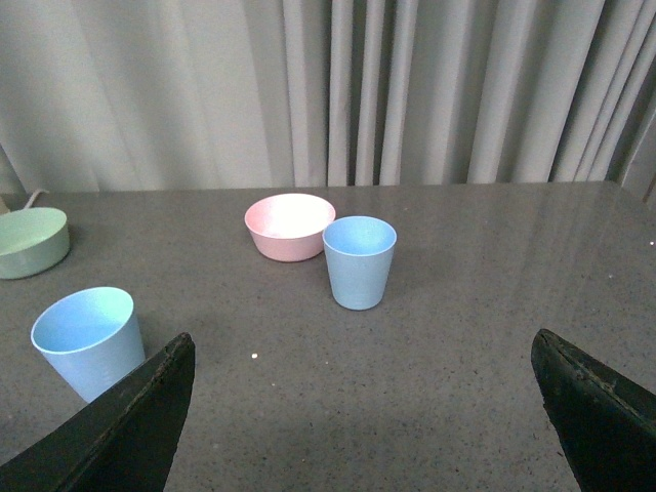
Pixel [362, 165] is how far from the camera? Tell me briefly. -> Looks like 70.1 centimeters.
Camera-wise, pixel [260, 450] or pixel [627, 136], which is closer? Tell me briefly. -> Should be pixel [260, 450].
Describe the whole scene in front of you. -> You are looking across a dark table with small pale specks on it, and a pale grey curtain hangs behind it. A pink bowl and a light blue cup sit close together near the middle, while another light blue cup and a pale green bowl are over on the left. The right side of the table is clear, and your two black gripper fingers reach in from the bottom corners.
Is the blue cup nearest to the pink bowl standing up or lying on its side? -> It is standing upright.
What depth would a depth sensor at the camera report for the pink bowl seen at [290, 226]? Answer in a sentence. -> It's roughly 59.7 centimeters from the lens.
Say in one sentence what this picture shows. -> A dark, speckled tabletop holds two light blue cups, a pink bowl and a pale green bowl in front of a pale curtain, with two black gripper fingers in the foreground.
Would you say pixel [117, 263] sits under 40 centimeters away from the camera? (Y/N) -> N
